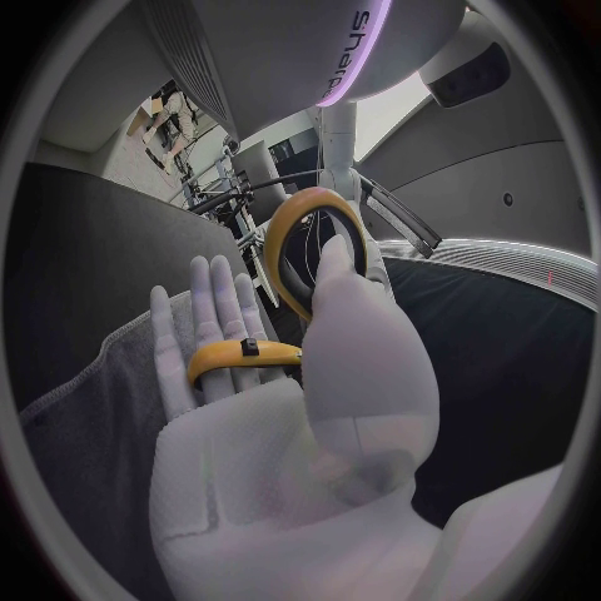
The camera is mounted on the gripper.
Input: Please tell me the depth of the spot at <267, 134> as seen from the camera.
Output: 2.440m
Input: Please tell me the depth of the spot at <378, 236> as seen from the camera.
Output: 2.296m
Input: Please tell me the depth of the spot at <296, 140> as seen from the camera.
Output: 2.461m
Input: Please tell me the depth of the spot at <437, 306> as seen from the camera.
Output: 1.131m
